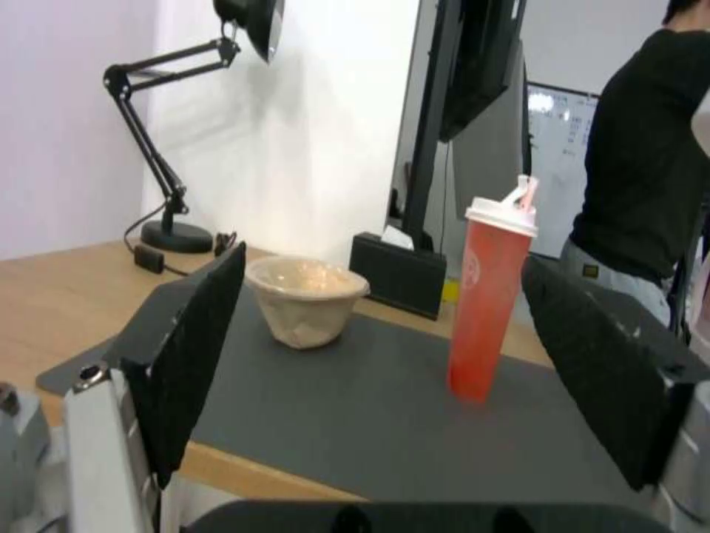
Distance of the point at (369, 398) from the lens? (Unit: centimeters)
It's 40.9 centimeters away.

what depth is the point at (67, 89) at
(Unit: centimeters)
I'd estimate 78.2 centimeters.

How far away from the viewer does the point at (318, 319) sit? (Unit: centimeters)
Close to 45.8 centimeters.

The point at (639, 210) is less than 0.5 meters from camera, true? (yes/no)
No.

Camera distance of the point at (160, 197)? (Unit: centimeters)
99.9 centimeters or so.

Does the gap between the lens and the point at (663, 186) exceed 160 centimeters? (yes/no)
No.

